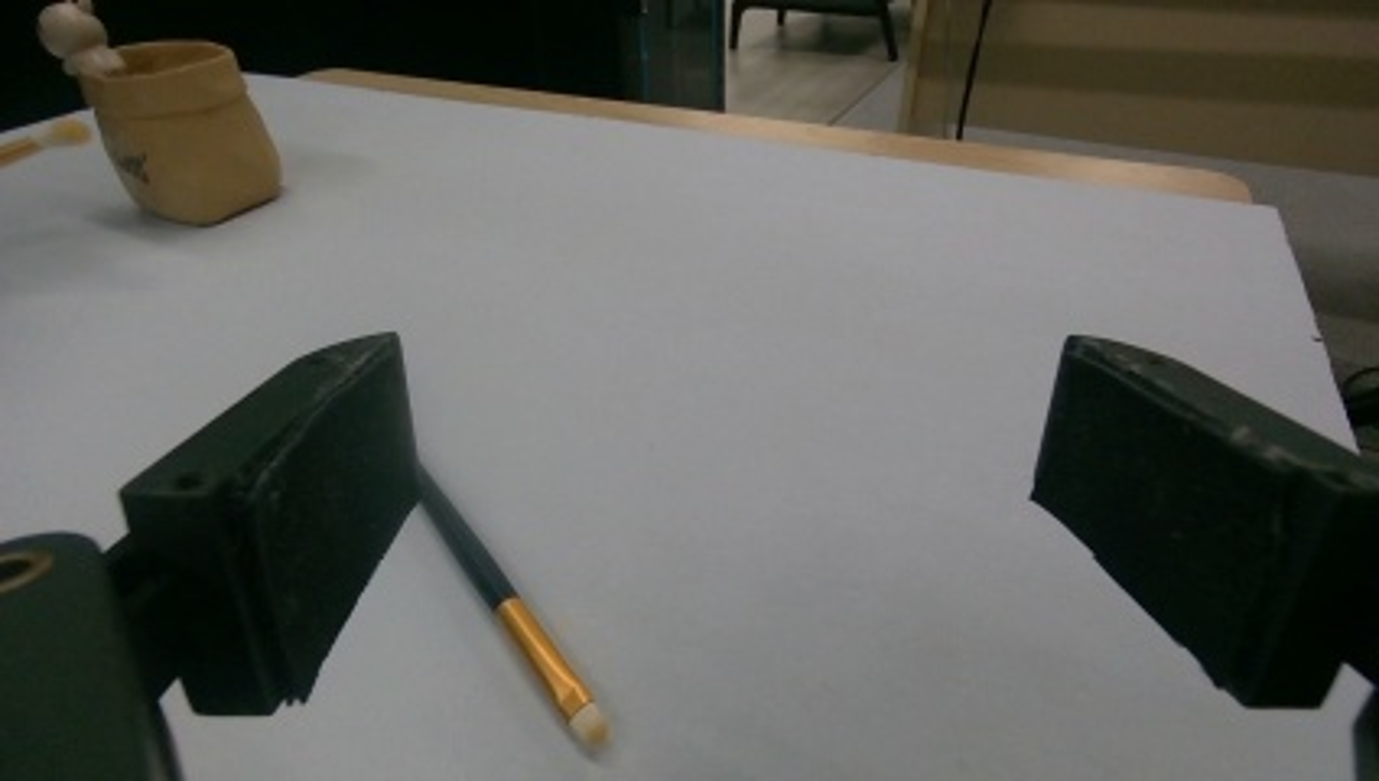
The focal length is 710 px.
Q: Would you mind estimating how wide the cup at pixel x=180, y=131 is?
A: approximately 0.075 meters
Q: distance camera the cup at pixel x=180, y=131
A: approximately 0.350 meters
